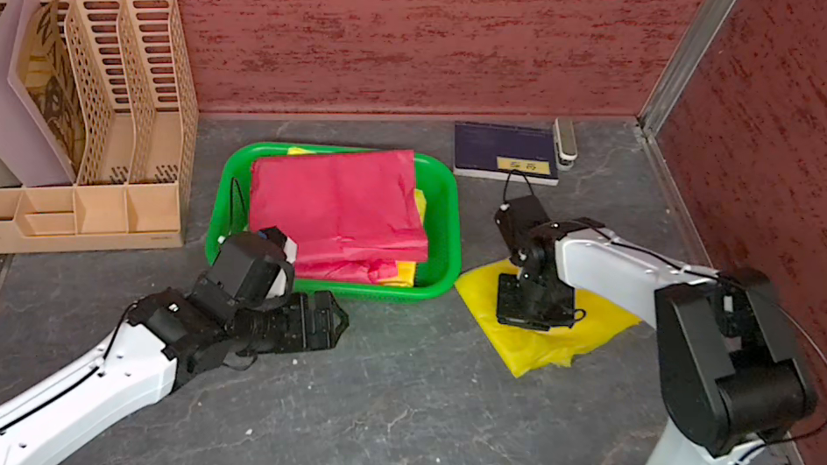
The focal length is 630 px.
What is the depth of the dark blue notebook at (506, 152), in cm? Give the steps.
Actual span ~ 18.3 cm
Edges: (455, 149), (557, 156)
Span in pixels = sqrt((557 - 455)**2 + (156 - 149)**2) = 102 px
Distance from the camera = focal length * actual span / span in pixels = 630 * 18.3 / 102 = 113.0 cm
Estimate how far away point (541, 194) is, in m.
1.12
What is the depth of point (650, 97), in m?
1.23
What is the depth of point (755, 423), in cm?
49.1
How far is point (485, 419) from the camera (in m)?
0.88
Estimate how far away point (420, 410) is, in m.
0.88
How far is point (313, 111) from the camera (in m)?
1.26
